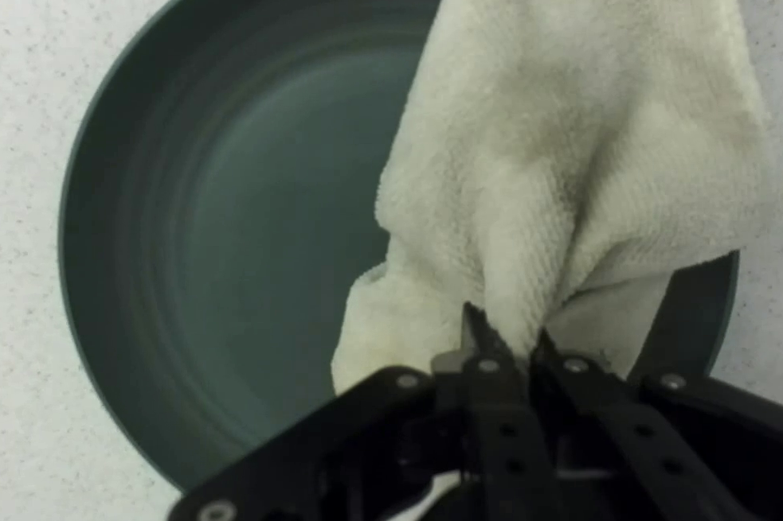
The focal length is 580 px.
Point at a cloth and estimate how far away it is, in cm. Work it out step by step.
Pixel: (577, 174)
Endpoints: (380, 184), (772, 184)
Span in pixels = 772 − 380 = 392 px
Physical span ≈ 10.3 cm
Distance from the camera = focal length × physical span ÷ span in pixels = 580 × 10.3 ÷ 392 = 15.2 cm
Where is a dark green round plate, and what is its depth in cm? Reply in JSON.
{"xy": [220, 234], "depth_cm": 24.7}
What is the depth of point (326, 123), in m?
0.234
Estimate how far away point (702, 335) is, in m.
0.226
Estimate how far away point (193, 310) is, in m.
0.255
